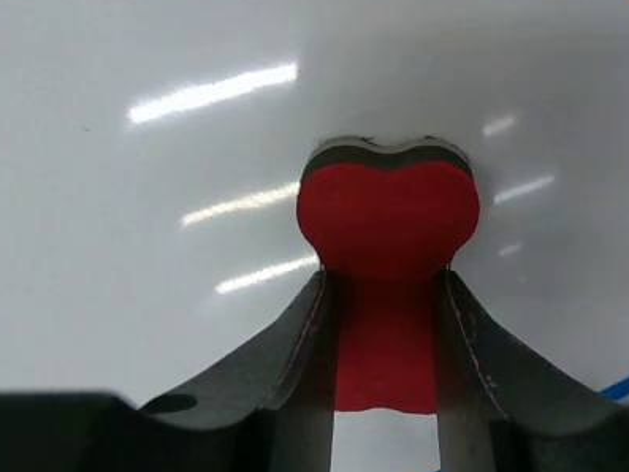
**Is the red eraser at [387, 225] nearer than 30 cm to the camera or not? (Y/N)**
Y.

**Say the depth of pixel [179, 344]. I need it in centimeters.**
19.4

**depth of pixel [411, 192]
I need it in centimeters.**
13.6

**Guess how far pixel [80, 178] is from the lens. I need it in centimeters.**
18.4

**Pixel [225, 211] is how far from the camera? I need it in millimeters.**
185

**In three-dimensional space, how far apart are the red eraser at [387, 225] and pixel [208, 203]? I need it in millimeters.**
66

